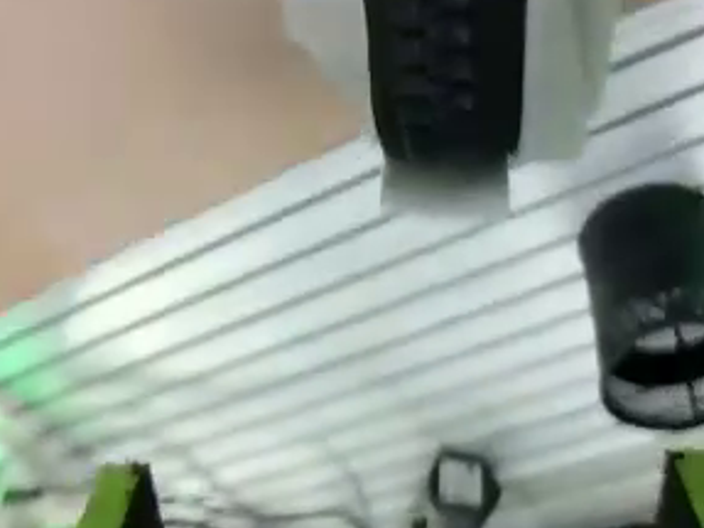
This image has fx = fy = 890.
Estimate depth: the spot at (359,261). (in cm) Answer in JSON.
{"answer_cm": 49.9}
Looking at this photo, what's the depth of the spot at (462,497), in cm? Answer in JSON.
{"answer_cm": 60.0}
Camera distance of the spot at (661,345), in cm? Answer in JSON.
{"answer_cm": 43.5}
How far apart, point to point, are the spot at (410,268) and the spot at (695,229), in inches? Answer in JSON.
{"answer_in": 6.3}
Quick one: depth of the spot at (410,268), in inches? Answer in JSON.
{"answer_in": 19.7}
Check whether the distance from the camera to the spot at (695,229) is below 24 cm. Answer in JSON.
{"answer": false}
